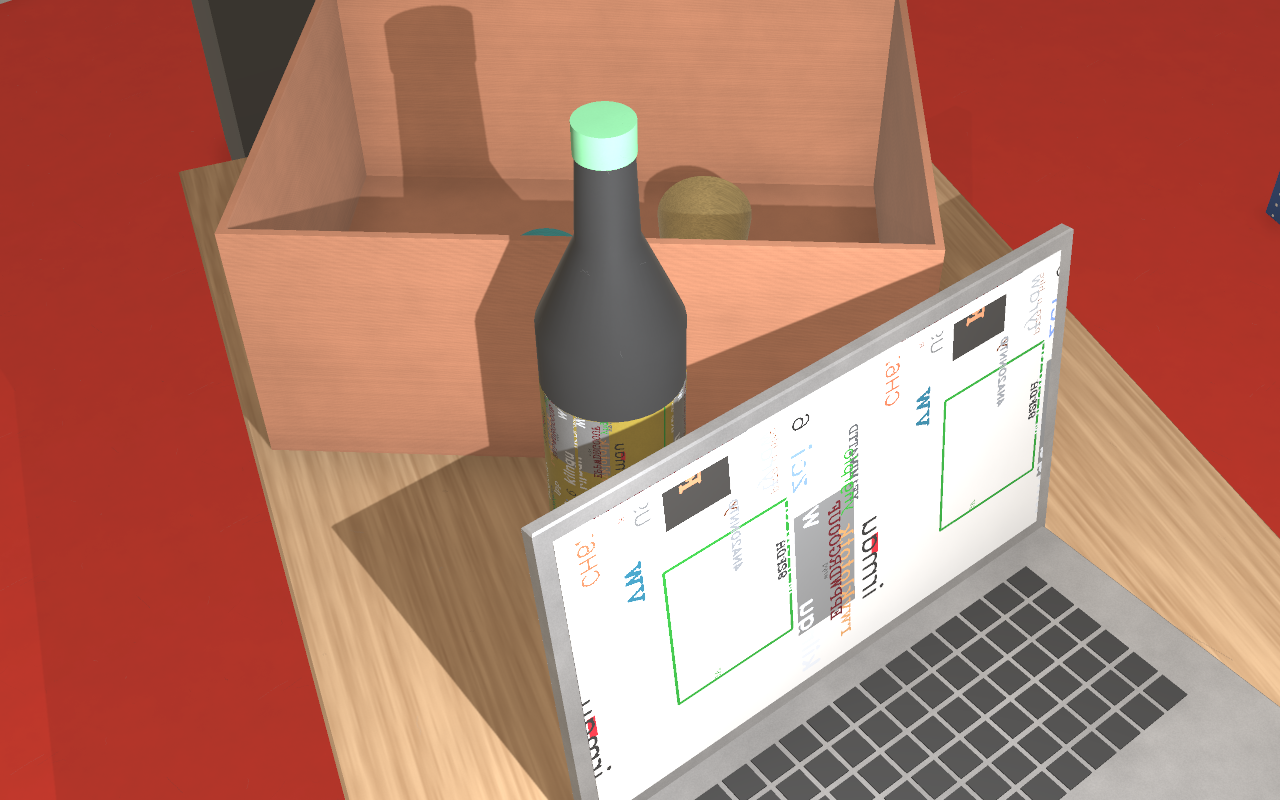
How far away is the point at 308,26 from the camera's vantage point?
0.976 metres

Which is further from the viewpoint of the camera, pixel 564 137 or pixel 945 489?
pixel 564 137

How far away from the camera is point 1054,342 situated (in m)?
0.775

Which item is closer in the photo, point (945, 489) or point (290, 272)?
point (945, 489)

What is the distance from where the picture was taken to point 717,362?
85.8 cm

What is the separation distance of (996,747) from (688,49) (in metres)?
0.542

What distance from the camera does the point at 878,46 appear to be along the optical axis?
1040mm

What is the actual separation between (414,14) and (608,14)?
138 millimetres

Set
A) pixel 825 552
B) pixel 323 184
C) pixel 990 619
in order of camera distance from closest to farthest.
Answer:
pixel 825 552 < pixel 990 619 < pixel 323 184

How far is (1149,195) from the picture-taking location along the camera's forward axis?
103.06 inches

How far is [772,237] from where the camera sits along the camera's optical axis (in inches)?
42.38

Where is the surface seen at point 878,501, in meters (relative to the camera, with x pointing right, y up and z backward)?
(0.120, -0.051, -0.739)

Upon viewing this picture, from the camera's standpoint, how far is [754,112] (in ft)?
3.551

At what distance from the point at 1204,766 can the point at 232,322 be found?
2.215 feet

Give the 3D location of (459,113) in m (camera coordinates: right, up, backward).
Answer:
(-0.135, 0.214, -1.097)

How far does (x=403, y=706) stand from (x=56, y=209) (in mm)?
2120

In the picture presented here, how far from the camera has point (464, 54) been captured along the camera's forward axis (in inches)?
41.81

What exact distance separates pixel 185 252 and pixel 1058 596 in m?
2.027

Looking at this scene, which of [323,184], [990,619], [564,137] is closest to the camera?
[990,619]

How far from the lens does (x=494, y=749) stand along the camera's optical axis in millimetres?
767

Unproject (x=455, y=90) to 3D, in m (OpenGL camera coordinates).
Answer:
(-0.136, 0.228, -1.083)

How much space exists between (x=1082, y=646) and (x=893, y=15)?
18.24 inches

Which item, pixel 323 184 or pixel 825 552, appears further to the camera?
pixel 323 184
